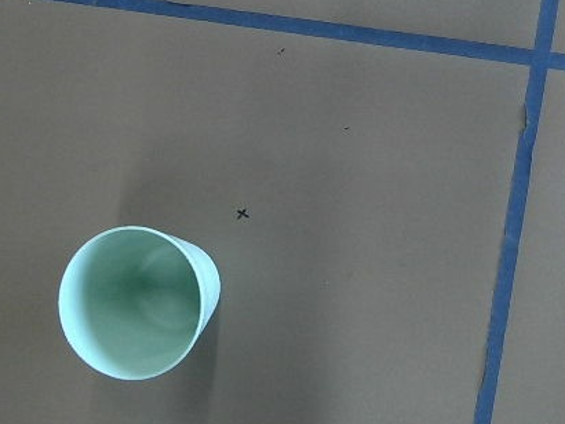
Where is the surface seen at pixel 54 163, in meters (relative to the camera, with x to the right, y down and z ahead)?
(-0.149, -0.032, 0.420)

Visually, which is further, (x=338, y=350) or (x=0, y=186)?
(x=0, y=186)

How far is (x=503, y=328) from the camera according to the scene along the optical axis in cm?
38.6

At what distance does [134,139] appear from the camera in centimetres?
41.4

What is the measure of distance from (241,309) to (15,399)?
0.524ft

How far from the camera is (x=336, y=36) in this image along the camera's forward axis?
15.72 inches

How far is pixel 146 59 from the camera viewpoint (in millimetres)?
414

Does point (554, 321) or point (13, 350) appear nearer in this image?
point (554, 321)

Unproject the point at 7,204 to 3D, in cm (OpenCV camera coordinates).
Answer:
(-18.1, -0.5, 42.4)

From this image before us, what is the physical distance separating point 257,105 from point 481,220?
158 mm

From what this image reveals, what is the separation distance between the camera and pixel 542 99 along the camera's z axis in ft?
1.261

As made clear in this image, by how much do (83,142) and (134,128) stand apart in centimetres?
3.5

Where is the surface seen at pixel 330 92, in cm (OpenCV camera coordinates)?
(3.0, -7.5, 40.0)

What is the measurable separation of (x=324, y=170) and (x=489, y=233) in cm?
10.8

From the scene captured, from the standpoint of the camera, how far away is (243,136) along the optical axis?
0.406 metres

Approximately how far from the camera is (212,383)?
40.6 cm

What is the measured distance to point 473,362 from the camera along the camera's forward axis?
0.387 meters

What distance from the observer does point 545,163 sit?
1.259ft

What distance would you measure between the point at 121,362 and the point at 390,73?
232mm

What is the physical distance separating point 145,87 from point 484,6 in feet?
0.725
